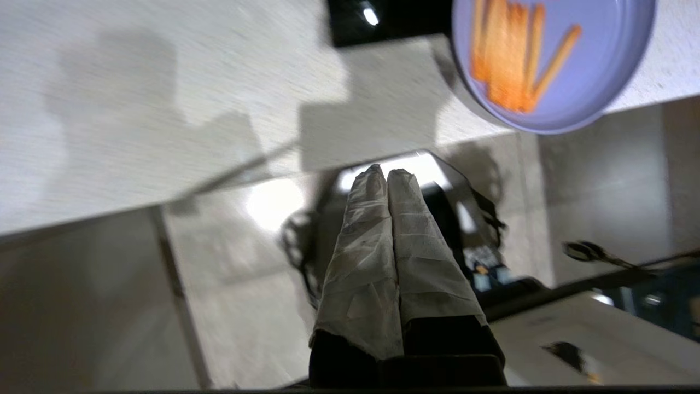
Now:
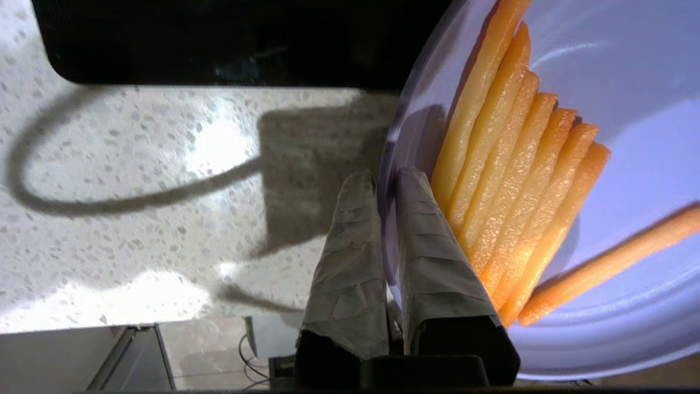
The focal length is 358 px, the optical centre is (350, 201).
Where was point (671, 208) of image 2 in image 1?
[584, 73]
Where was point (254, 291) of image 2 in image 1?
[400, 147]
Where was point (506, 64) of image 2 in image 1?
[488, 20]
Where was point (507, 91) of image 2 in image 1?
[492, 30]
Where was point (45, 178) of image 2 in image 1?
[314, 98]
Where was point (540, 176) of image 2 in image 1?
[517, 64]
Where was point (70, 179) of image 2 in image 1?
[323, 97]
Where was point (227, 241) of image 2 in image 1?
[386, 120]
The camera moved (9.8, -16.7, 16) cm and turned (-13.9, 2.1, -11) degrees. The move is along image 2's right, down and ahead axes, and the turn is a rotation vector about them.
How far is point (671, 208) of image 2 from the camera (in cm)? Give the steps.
Same point in image 1: (584, 73)
Lens distortion: small
Corrected for the turn = (584, 73) rotated by (13.9, -2.1, 11) degrees = (620, 22)
Disparity in y = 22 - 208 = -186 px
Pixels from centre = 22 - 201 = -179 px
Depth = (focal length × move down - pixels from centre × move ahead) / disparity = (358 × (-16.7) - (-179) × 16) / (-186) = (-5978.6 - (-2864)) / (-186) = -3114.6 / (-186) = 16.7 cm
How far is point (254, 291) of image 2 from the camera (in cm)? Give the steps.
Same point in image 1: (400, 147)
Lens distortion: small
Corrected for the turn = (400, 147) rotated by (13.9, -2.1, 11) degrees = (408, 64)
Disparity in y = 64 - 291 = -227 px
Pixels from centre = 64 - 201 = -137 px
Depth = (focal length × move down - pixels from centre × move ahead) / disparity = (358 × (-16.7) - (-137) × 16) / (-227) = (-5978.6 - (-2192)) / (-227) = -3786.6 / (-227) = 16.7 cm
